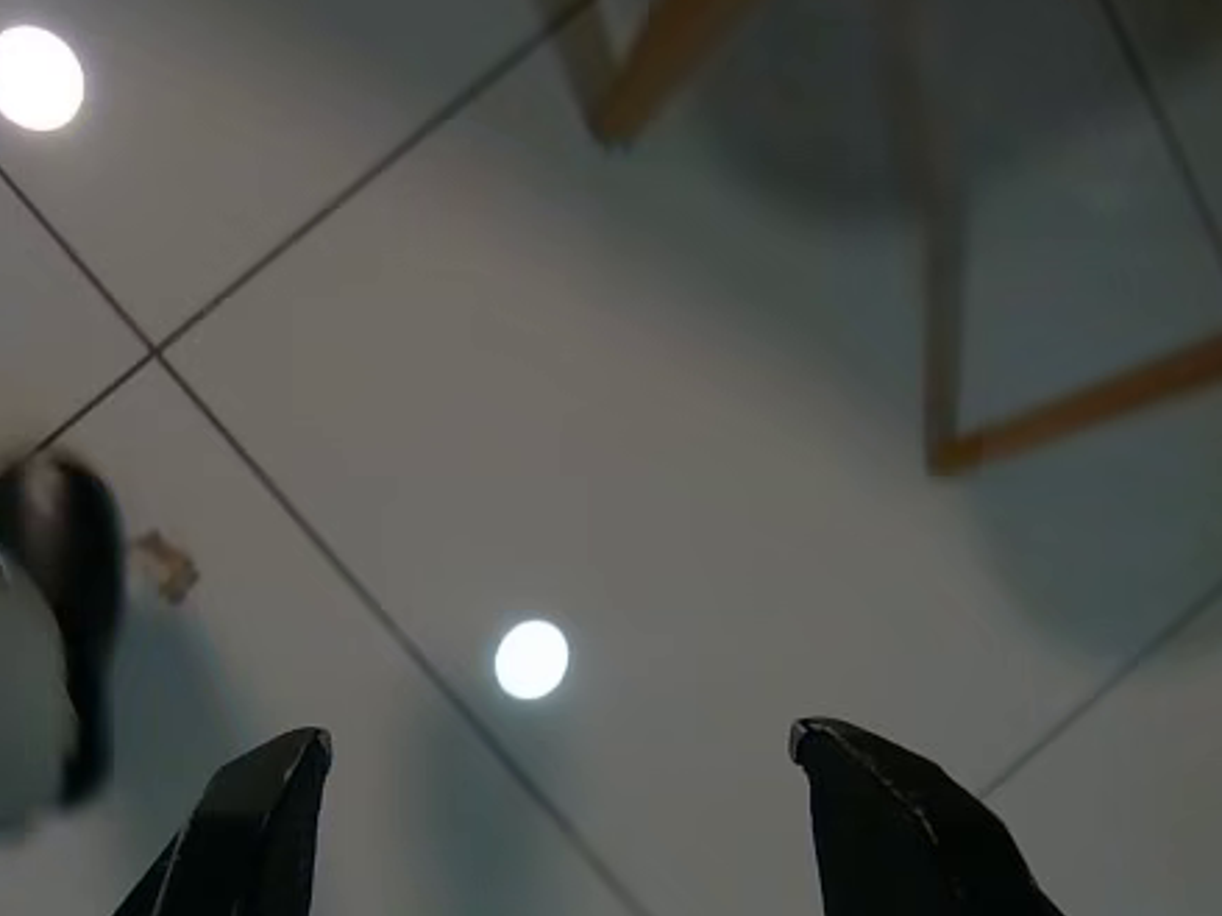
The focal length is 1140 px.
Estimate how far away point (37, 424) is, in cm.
67.2
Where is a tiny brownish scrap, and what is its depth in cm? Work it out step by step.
Pixel: (168, 569)
Opposite edges: (142, 532), (189, 594)
Apparent size = √((189 − 142)² + (594 − 532)²) = 78 px
True size ≈ 4.7 cm
Distance from the camera = focal length × true size ÷ apparent size = 1140 × 4.7 ÷ 78 = 68.7 cm
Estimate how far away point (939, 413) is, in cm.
85.3
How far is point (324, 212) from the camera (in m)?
0.687
